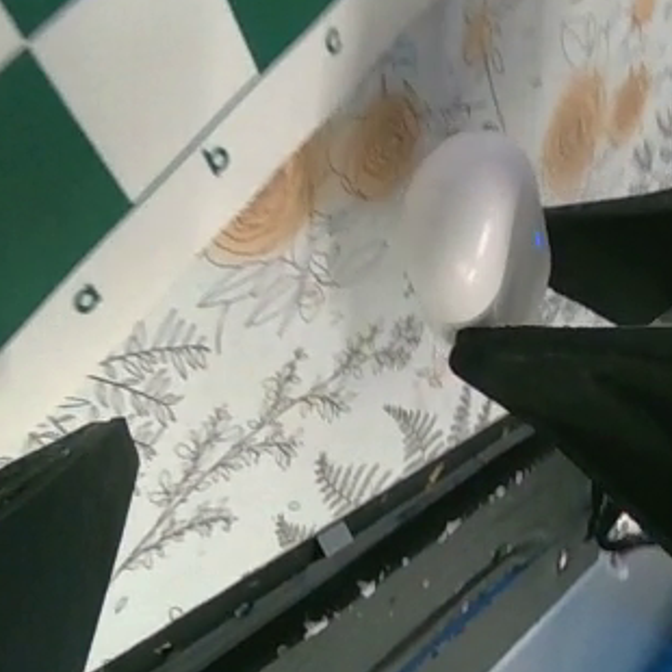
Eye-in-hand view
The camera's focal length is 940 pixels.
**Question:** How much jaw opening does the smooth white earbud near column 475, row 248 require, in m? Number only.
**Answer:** 0.033

